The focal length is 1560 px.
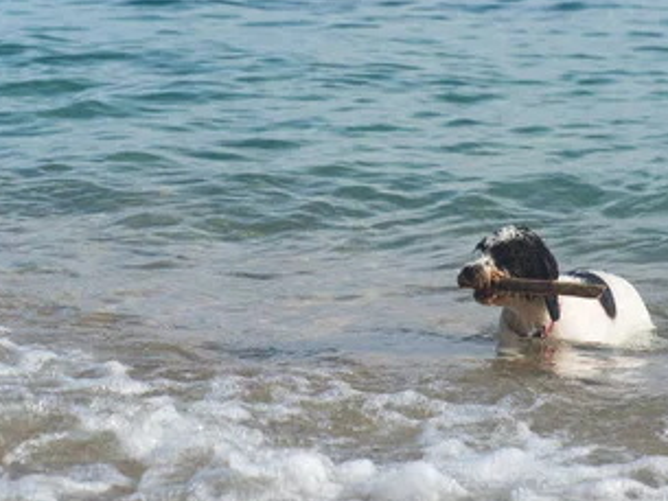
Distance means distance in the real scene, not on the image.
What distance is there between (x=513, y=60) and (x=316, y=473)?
11029 mm

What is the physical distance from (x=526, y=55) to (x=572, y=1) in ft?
15.1

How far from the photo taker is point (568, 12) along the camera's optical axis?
762 inches

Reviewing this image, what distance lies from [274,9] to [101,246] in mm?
10980

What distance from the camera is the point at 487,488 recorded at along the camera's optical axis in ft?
17.1

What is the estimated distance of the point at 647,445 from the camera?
18.8ft

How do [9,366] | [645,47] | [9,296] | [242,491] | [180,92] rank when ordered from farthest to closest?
1. [645,47]
2. [180,92]
3. [9,296]
4. [9,366]
5. [242,491]

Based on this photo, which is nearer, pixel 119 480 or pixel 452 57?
pixel 119 480

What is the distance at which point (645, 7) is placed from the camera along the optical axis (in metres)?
19.6

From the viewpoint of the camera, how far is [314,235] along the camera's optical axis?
9263 millimetres

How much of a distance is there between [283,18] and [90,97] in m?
5.67

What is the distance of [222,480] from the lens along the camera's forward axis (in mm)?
5248

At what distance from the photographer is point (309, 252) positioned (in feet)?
29.2

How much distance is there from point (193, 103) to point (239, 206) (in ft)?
12.2

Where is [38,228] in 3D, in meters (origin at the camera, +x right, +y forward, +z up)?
(-1.75, 9.21, 0.13)

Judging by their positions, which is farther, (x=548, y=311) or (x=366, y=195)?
(x=366, y=195)

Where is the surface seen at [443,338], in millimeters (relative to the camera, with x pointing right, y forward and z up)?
(510, 7334, -407)

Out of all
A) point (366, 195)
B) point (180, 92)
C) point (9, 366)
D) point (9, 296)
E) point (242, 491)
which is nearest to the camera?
point (242, 491)

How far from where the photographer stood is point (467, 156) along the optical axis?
37.3 feet

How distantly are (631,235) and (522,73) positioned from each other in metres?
5.95

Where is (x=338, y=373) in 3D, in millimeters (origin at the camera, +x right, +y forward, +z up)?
(18, 6589, -513)

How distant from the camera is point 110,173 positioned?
10.6 m

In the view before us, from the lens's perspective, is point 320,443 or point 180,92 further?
point 180,92
